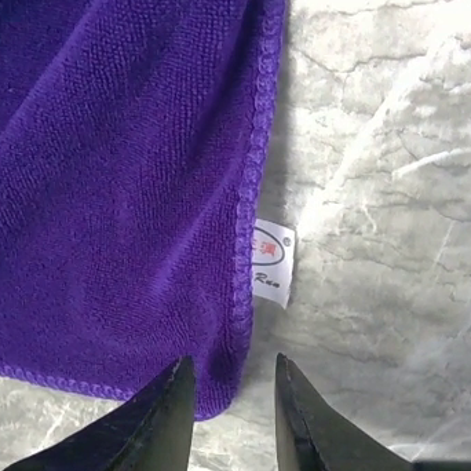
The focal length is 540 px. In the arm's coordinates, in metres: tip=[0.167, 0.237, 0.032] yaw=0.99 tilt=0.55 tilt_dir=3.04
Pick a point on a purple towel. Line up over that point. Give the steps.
Purple towel: at (35, 150)
Spot straight below the gripper: (249, 347)
Offset right in the picture ~ -0.063 m
Offset up in the picture ~ 0.056 m
Picture right, in the arm's axes = (cos(yaw), sin(yaw)) = (cos(0.99), sin(0.99)) = (0.549, 0.836)
Picture up, in the arm's axes = (-sin(yaw), cos(yaw)) = (-0.836, 0.549)
Move = offset right * picture right + offset up * picture up = -0.063 * (0.549, 0.836) + 0.056 * (-0.836, 0.549) = (-0.081, -0.022) m
Goal = tip + move = (0.167, 0.237) + (-0.081, -0.022) = (0.086, 0.215) m
Distance to move = sqrt((-0.081)**2 + (-0.022)**2) = 0.084 m
Lined up to begin with (within 0.02 m)? 0.084 >= 0.02, so no
